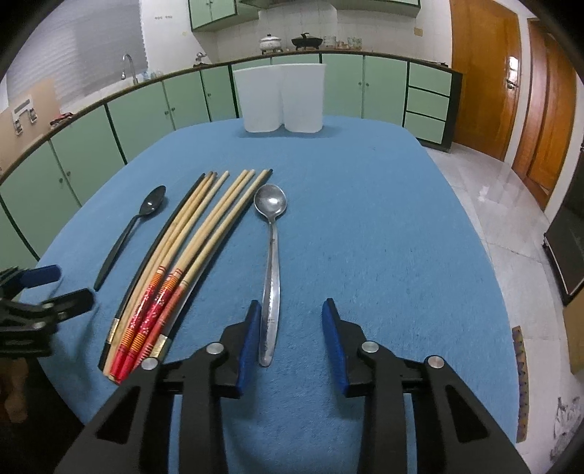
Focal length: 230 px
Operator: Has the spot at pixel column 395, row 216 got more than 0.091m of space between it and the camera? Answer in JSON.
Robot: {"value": true}
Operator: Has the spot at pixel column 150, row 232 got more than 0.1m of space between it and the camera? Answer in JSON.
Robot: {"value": true}
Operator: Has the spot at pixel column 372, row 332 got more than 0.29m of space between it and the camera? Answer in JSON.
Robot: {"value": false}
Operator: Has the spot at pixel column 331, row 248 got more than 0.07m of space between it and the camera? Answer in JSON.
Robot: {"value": true}
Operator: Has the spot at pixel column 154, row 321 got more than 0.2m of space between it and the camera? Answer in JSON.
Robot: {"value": false}
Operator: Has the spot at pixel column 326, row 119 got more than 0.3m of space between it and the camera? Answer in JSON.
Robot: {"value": true}
